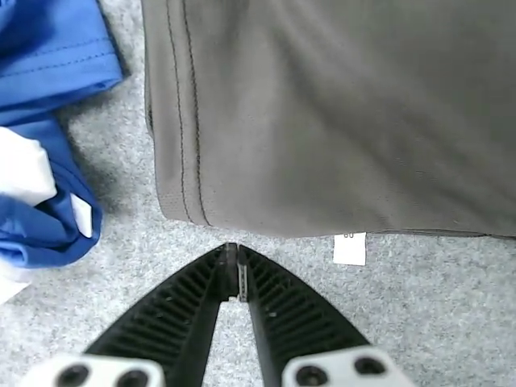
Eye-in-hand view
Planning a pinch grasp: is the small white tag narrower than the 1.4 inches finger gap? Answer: yes
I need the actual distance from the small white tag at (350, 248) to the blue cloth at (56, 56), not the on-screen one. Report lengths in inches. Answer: 6.1 inches
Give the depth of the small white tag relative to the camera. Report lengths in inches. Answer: 7.2 inches
